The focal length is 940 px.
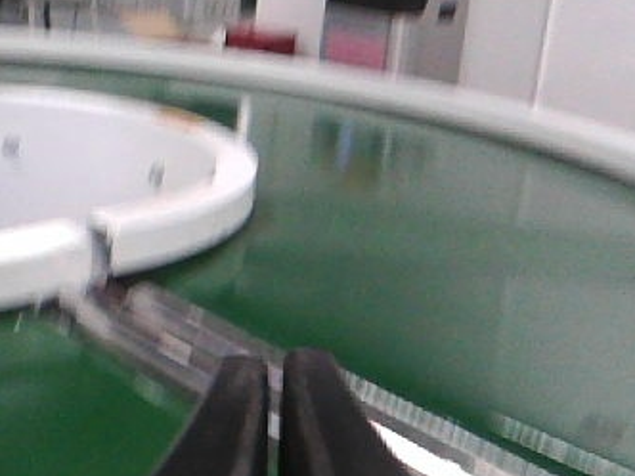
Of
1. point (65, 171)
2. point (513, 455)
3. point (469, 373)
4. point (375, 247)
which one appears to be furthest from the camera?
point (65, 171)

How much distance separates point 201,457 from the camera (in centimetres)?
9.1

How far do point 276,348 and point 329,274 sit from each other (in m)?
0.150

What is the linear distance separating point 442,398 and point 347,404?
48.7cm

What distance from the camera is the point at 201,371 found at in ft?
1.885

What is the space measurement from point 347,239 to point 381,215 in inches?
3.82

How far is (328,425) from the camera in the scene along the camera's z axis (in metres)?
0.097

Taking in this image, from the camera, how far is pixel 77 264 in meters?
0.658

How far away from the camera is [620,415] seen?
580 millimetres

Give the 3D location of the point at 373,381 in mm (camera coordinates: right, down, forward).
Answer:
(34, 88, 591)

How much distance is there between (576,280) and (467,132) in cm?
59.1

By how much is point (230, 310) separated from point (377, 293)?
0.118m

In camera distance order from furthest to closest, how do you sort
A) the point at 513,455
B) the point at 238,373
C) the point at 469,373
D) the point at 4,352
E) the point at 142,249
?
1. the point at 142,249
2. the point at 469,373
3. the point at 4,352
4. the point at 513,455
5. the point at 238,373

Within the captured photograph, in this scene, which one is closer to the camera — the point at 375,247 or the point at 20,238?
the point at 20,238

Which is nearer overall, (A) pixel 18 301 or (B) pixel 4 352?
(B) pixel 4 352

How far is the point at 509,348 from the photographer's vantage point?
0.655 metres

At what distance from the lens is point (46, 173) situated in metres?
1.122

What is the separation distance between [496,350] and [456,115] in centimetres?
82.6

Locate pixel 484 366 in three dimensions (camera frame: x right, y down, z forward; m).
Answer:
(0.108, 0.083, 0.625)

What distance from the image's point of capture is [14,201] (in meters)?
1.129

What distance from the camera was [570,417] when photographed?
572 millimetres

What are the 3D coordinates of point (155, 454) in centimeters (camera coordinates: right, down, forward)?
(-8.2, 10.9, 48.3)
